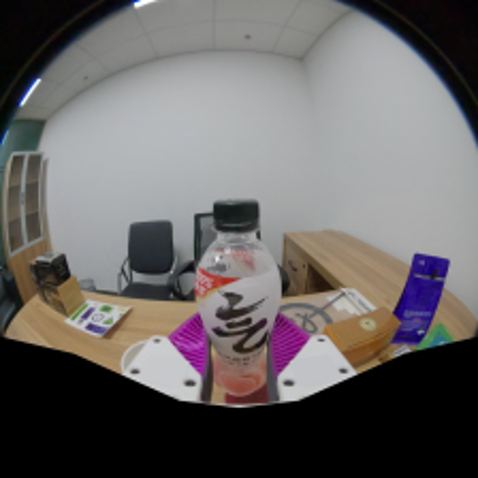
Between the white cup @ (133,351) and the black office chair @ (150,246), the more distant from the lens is the black office chair.
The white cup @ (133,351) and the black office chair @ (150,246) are 1174 mm apart.
